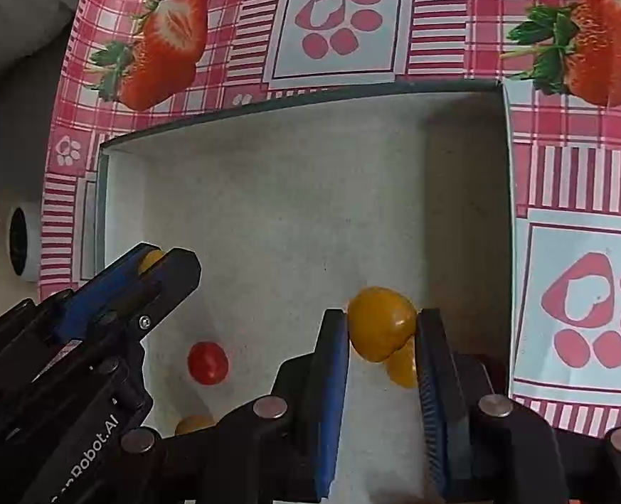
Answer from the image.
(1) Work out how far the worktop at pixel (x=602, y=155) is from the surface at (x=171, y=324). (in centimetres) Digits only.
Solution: 23.0
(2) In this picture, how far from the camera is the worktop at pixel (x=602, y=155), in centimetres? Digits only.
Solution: 13.3
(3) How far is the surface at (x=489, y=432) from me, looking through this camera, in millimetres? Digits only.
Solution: 73
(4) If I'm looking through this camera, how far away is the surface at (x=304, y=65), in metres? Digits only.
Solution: 0.201
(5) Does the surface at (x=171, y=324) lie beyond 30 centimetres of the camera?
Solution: no
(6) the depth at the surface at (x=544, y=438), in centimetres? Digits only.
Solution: 6.6
